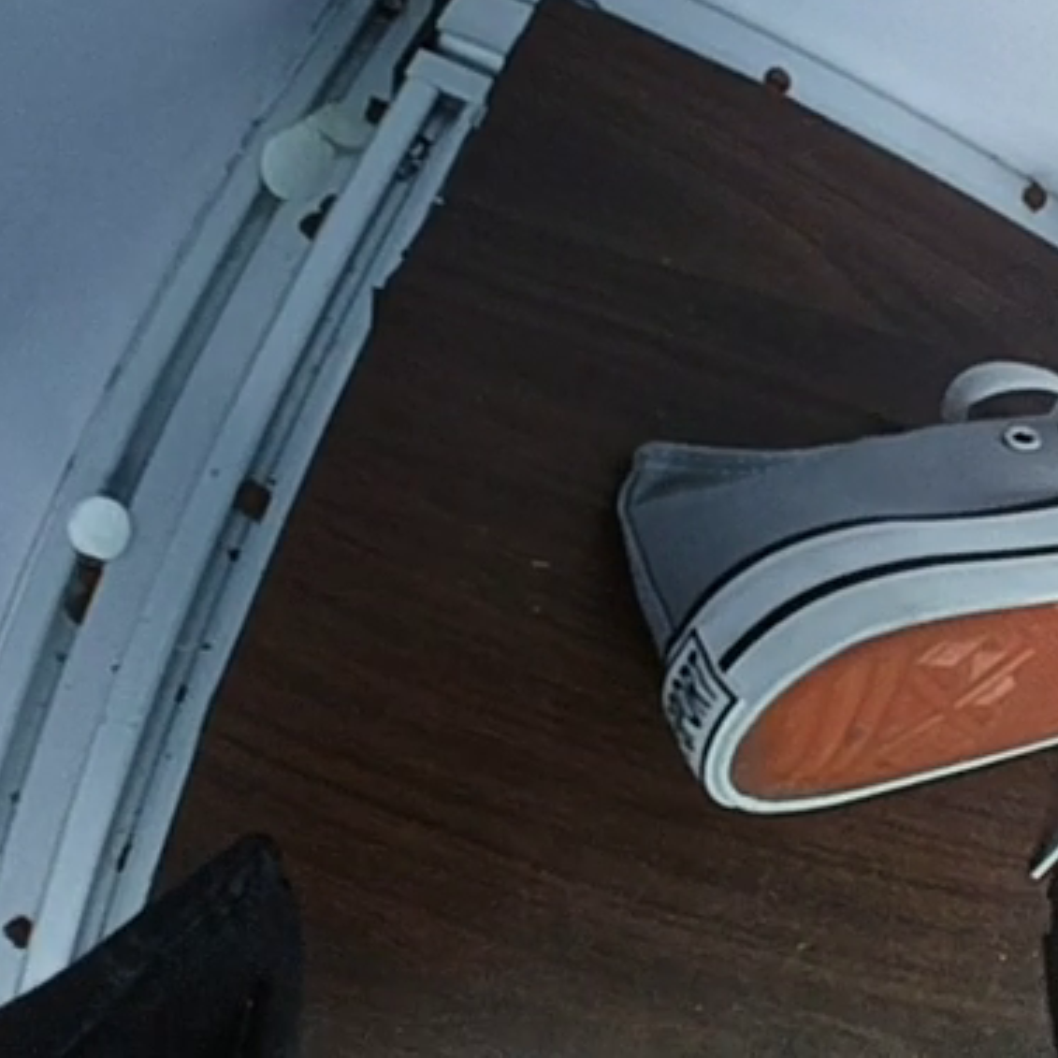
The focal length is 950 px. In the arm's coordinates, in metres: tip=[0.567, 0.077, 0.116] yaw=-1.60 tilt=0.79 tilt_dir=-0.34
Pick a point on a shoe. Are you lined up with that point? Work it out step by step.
Shoe: pixel (882, 610)
Where the gripper would land if it went straight down: (528, 810)
Gap right in the image ≈ 0.048 m
Gap up in the image ≈ 0.038 m
Image right, in the arm's axes = (cos(yaw), sin(yaw)) = (cos(-1.60), sin(-1.60)) = (-0.029, -1.000)
Image up, in the arm's axes = (-sin(yaw), cos(yaw)) = (1.000, -0.029)
Move = gap right × image right + gap up × image up = 0.048 × (-0.029, -1.000) + 0.038 × (1.000, -0.029) = (0.037, -0.049) m
Goal = tip + move = (0.567, 0.077) + (0.037, -0.049) = (0.604, 0.028) m
Length of the move = √(0.037² + (-0.049)²) = 0.061 m
Lined up (within 0.02 m)? 0.061 ≥ 0.02, so no
